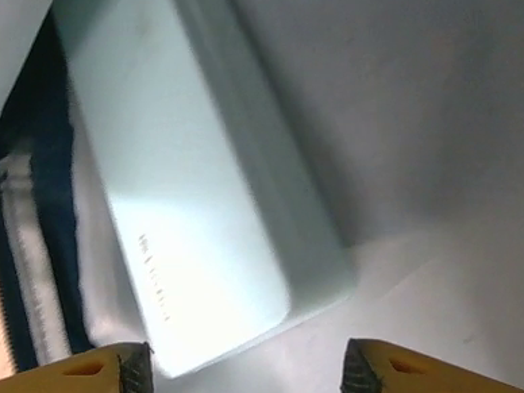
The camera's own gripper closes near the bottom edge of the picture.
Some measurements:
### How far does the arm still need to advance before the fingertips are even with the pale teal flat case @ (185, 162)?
About 5.9 cm.

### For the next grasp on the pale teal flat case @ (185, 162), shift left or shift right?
Left.

